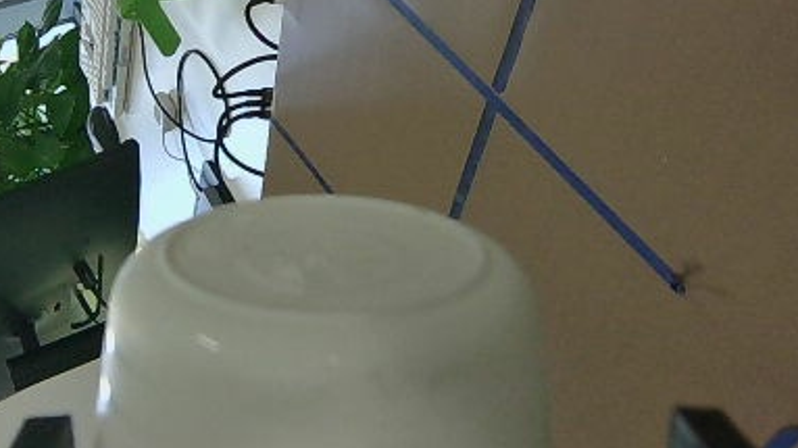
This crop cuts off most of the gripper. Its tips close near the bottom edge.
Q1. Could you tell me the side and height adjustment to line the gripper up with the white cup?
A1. Approximately 0.01 m to the left and 0.03 m up.

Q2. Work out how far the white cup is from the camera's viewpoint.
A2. Around 0.11 m.

